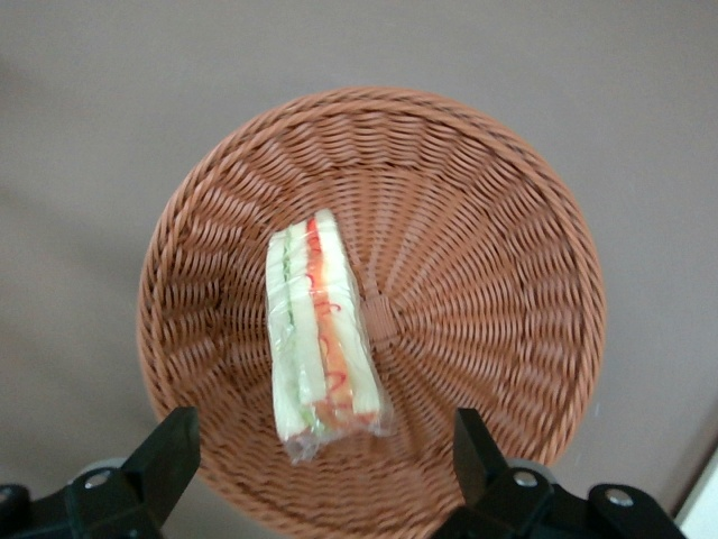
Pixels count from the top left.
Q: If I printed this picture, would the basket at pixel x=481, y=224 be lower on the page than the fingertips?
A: No.
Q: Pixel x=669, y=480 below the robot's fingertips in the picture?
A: Yes.
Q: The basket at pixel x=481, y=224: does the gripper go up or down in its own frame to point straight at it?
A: Move up.
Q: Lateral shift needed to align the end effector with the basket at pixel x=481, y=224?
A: Maybe 10 cm right.
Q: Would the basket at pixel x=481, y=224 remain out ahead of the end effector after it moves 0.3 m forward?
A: No.
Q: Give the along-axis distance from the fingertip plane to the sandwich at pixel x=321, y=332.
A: 6 cm from the fingertips.
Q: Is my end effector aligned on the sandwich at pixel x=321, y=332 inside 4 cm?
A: Yes.
